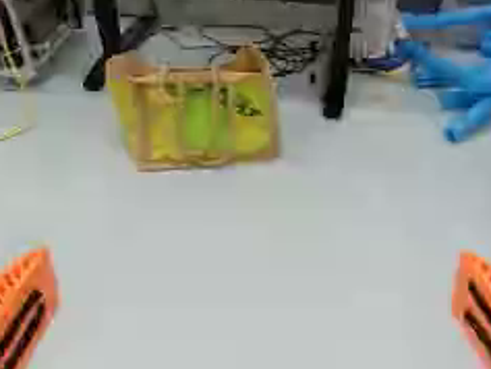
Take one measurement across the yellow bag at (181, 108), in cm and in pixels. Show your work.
Actual size ≈ 46.8 cm
Edges: (119, 112), (276, 104)
Apparent size = √((276 − 119)² + (112 − 104)²) = 157 px
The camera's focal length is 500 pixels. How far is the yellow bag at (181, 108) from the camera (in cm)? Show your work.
Distance from the camera = focal length × actual size / apparent size = 500 × 46.8 / 157 = 149.0 cm
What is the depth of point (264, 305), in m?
1.158
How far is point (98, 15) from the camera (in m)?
1.849
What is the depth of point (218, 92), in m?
1.445
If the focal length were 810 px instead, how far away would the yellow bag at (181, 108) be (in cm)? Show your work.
Distance from the camera = focal length × actual size / apparent size = 810 × 46.8 / 157 = 241.5 cm
